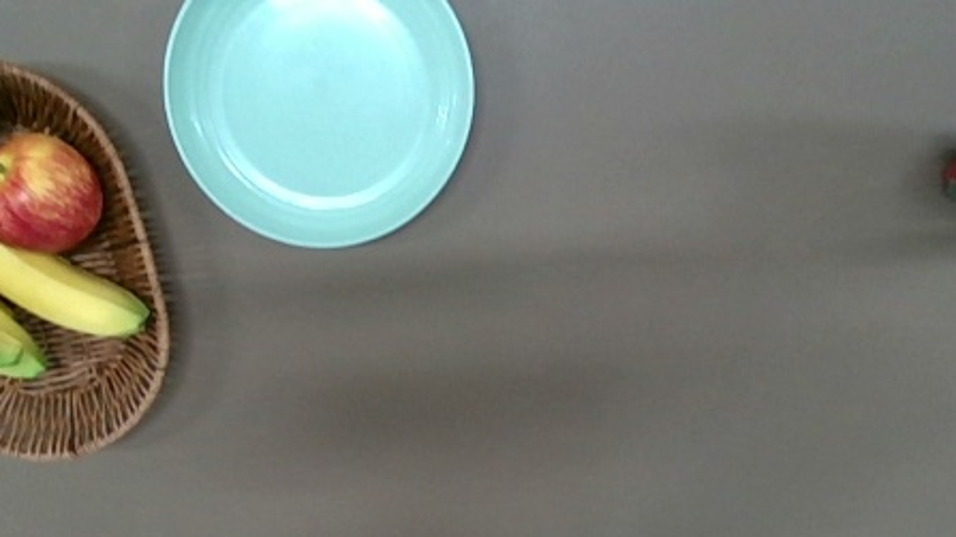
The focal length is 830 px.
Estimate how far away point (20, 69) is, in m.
0.523
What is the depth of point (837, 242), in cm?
55.9
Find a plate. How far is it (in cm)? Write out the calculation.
Pixel: (319, 75)
Endpoints: (165, 87), (471, 87)
Size in the image = 471 - 165 = 306 px
Real size ≈ 19.6 cm
Depth = focal length × real size / size in the image = 830 × 19.6 / 306 = 53.2 cm
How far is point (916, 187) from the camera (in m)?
0.548
